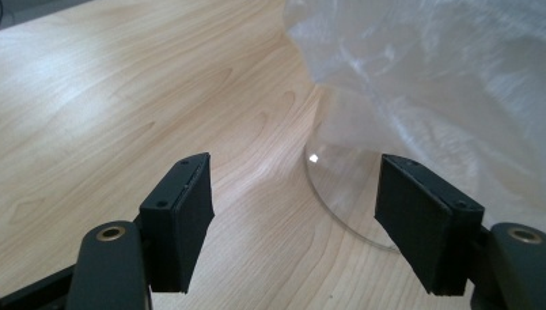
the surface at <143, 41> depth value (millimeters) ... 300
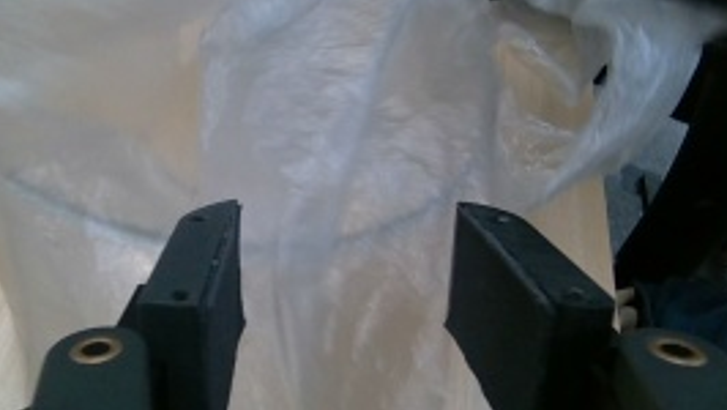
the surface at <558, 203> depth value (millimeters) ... 422
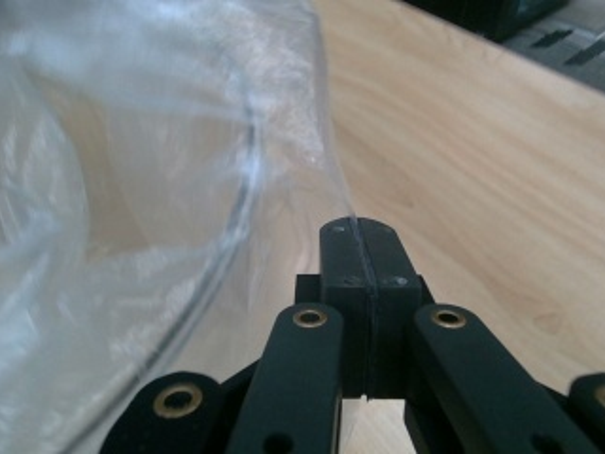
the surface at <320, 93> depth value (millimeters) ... 352
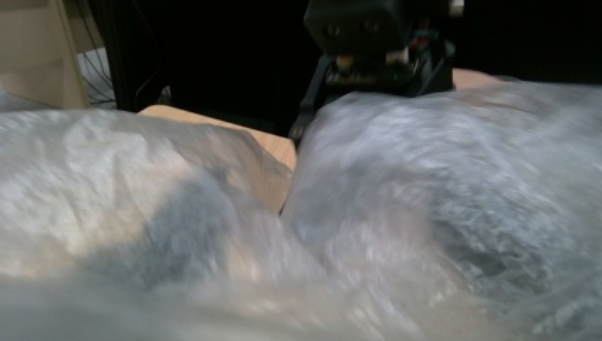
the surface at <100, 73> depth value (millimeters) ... 1775
